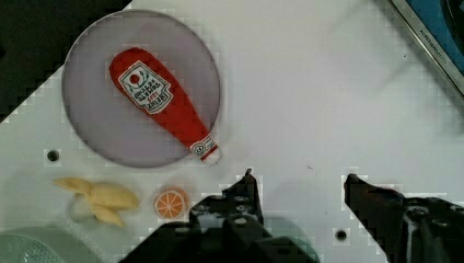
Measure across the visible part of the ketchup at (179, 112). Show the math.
Actual span ≈ 19.8 cm
Opposite edges: (117, 56), (219, 149)
Apparent span = sqrt((219 - 117)^2 + (149 - 56)^2) = 138 px
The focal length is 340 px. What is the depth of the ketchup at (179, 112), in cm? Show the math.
Distance = focal length * actual span / apparent span = 340 * 19.8 / 138 = 48.8 cm
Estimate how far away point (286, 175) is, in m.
0.52
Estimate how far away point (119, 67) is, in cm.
47.8
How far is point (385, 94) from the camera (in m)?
0.53
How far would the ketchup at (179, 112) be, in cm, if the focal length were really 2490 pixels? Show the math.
Distance = focal length * actual span / apparent span = 2490 * 19.8 / 138 = 357.3 cm
